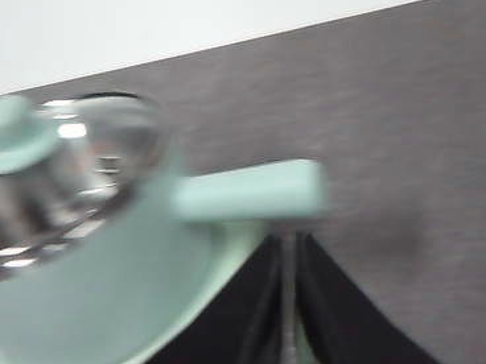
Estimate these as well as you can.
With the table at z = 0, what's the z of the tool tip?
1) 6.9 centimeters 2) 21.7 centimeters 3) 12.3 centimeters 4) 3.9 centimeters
2
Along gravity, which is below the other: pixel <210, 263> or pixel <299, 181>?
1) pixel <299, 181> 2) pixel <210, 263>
2
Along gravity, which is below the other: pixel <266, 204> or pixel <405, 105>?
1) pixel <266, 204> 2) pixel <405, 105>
2
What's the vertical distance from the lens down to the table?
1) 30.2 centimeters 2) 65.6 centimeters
1
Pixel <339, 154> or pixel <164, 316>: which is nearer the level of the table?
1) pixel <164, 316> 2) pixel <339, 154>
2
